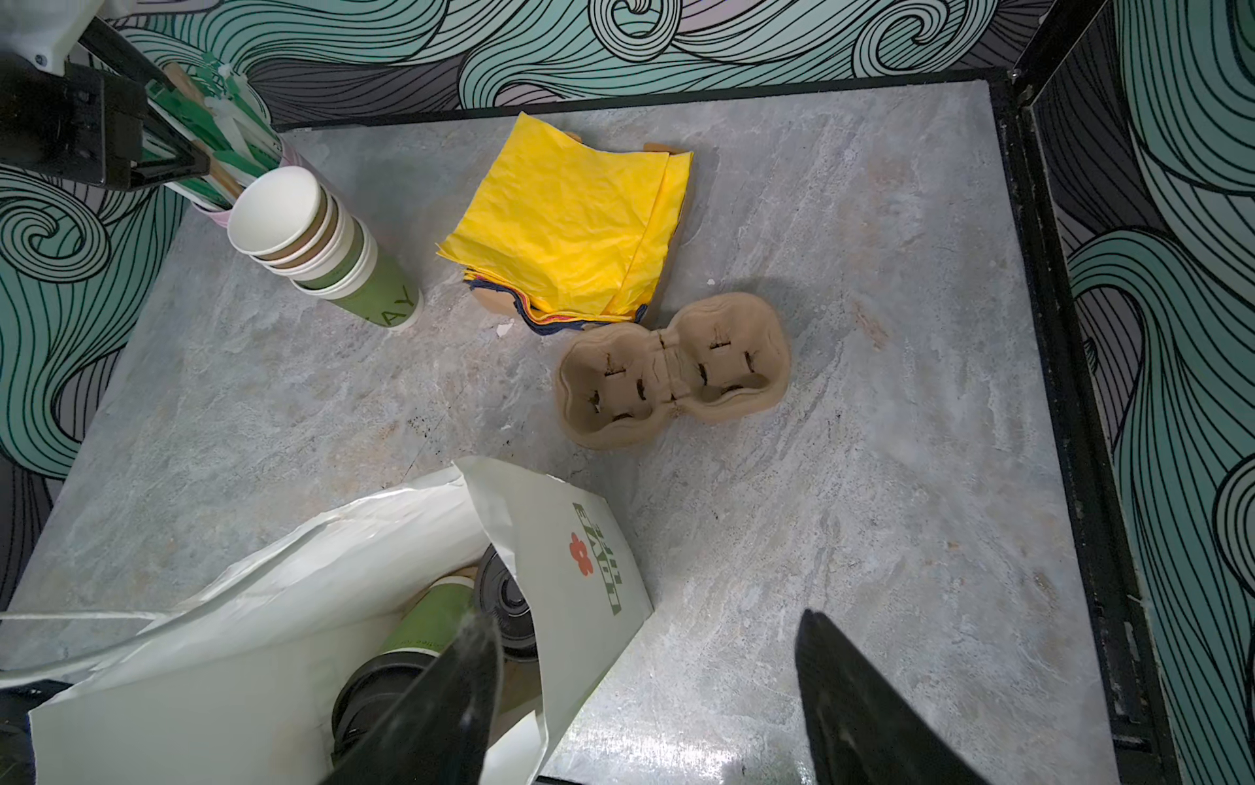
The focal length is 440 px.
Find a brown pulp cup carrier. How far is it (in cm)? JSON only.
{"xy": [708, 369], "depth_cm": 44.3}
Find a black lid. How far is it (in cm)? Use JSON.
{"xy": [499, 598], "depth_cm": 30.8}
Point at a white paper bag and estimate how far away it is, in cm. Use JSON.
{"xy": [211, 707], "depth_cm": 24.2}
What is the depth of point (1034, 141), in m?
0.519
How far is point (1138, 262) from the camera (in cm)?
40.0
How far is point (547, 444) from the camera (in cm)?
47.2
